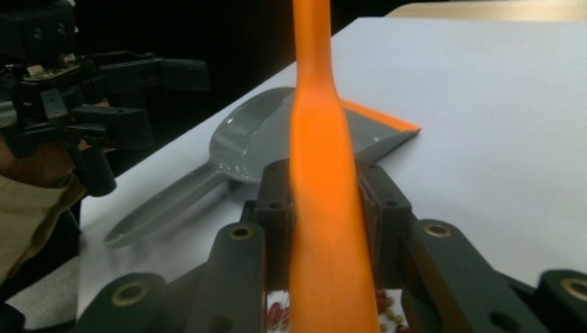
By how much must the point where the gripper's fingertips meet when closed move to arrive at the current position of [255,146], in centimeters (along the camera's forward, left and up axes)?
(20.9, 4.9, 2.7)

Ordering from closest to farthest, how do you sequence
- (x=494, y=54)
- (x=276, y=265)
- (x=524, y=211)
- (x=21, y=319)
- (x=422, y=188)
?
(x=276, y=265) → (x=524, y=211) → (x=422, y=188) → (x=21, y=319) → (x=494, y=54)

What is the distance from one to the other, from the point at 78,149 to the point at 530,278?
303 millimetres

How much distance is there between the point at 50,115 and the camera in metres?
0.16

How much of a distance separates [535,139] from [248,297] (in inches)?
9.16

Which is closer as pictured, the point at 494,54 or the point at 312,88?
the point at 312,88

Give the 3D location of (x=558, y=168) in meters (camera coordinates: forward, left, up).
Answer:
(0.181, -0.161, -0.002)

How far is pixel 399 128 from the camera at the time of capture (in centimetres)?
25.5

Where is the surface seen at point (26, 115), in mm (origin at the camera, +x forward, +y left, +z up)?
(178, 159, 30)

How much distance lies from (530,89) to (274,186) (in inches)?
10.03

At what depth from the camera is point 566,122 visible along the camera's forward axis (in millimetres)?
203

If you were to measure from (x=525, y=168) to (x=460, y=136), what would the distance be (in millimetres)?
50

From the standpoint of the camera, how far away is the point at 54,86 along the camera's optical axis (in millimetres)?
193

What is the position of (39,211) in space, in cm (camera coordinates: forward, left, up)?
(23.9, 20.3, -3.7)

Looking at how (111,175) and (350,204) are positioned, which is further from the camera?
(111,175)

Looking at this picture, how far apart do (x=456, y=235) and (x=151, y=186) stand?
0.34m

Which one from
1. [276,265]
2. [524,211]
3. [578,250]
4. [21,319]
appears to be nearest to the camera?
[276,265]

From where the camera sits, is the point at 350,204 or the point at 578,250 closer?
the point at 350,204

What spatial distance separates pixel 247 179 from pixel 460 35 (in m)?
0.29

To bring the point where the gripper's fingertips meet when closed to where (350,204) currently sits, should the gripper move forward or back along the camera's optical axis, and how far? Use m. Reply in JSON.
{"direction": "back", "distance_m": 0.031}

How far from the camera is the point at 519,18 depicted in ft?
1.15

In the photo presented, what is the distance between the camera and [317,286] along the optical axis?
0.07 metres

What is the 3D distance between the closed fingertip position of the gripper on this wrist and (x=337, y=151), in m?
0.03

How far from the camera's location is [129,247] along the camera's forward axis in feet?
0.91

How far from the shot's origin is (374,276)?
0.08 meters

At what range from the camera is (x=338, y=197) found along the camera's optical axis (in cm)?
8.2

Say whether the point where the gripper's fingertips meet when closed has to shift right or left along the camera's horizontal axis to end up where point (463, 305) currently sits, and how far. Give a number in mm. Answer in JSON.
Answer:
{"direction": "right", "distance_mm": 18}
